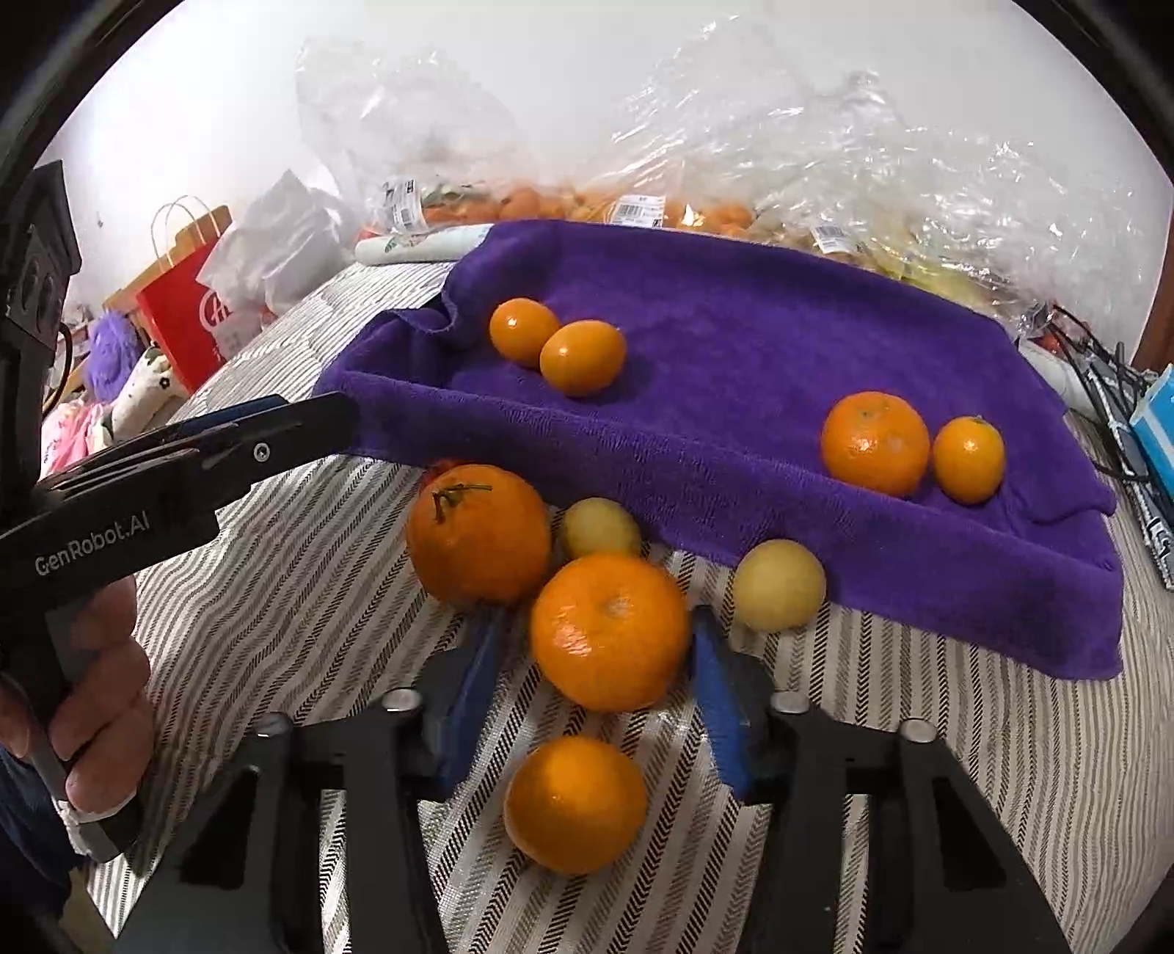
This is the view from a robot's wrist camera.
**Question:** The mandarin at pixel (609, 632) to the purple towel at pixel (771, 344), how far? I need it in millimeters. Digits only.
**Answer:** 186

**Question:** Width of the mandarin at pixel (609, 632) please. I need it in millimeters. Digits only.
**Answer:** 40

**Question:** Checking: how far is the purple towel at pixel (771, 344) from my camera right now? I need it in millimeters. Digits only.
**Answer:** 218

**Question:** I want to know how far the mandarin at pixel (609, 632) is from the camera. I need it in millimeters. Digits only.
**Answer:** 100

